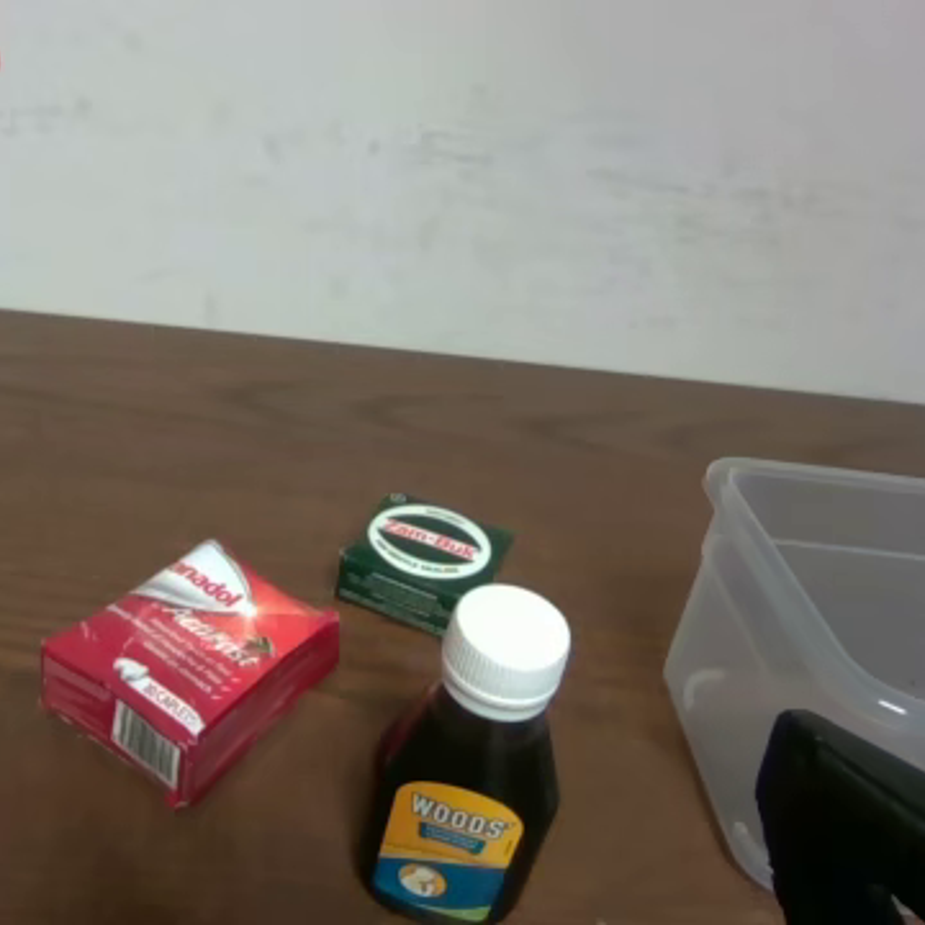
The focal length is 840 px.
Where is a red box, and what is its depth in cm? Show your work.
Position in the image: (176, 671)
Opposite edges: (101, 740), (264, 581)
Span in the image = sqrt((264 - 101)^2 + (740 - 581)^2) = 228 px
Actual span ≈ 8.2 cm
Distance = focal length * actual span / span in the image = 840 * 8.2 / 228 = 30.2 cm
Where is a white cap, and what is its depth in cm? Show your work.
Position in the image: (507, 638)
Opposite edges: (484, 714), (525, 590)
Span in the image = sqrt((525 - 484)^2 + (714 - 590)^2) = 131 px
Actual span ≈ 3.3 cm
Distance = focal length * actual span / span in the image = 840 * 3.3 / 131 = 21.2 cm
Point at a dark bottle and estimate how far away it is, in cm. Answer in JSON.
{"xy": [461, 810], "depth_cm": 22.2}
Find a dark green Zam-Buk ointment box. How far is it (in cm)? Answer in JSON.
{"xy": [427, 553], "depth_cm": 37.1}
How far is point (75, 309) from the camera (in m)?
0.608
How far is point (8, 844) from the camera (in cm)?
26.0
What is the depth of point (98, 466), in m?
0.450
